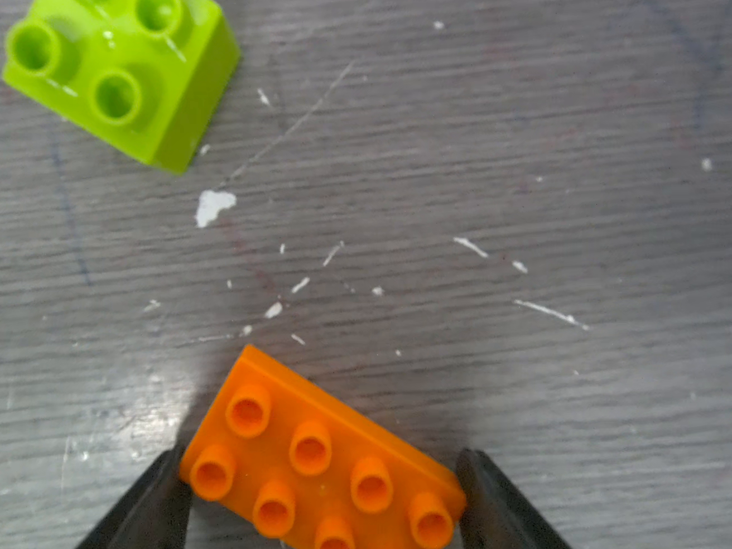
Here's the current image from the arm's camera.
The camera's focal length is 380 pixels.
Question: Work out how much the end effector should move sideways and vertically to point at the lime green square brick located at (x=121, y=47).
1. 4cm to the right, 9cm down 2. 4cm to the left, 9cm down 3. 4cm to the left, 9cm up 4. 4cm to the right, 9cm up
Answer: 3. 4cm to the left, 9cm up

